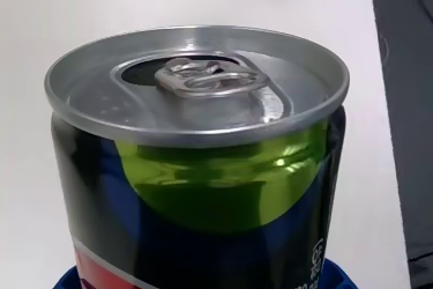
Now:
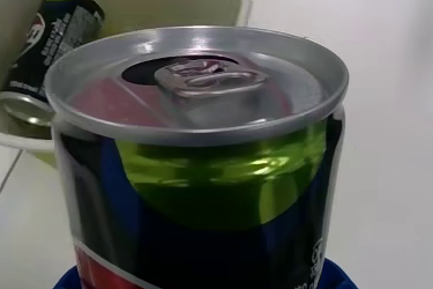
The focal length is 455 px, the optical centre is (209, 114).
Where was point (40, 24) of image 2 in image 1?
out of view
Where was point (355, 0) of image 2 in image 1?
out of view
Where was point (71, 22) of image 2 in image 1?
out of view
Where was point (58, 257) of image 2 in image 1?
out of view
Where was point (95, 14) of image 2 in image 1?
out of view
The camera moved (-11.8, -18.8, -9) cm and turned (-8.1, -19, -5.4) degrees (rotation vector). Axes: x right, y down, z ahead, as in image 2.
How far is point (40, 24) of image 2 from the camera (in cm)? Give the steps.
Match in image 1: out of view, so can't triangulate
Depth by eye ≈ 32.6 cm
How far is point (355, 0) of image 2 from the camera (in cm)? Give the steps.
Match in image 1: out of view, so can't triangulate
Depth by eye ≈ 53.7 cm
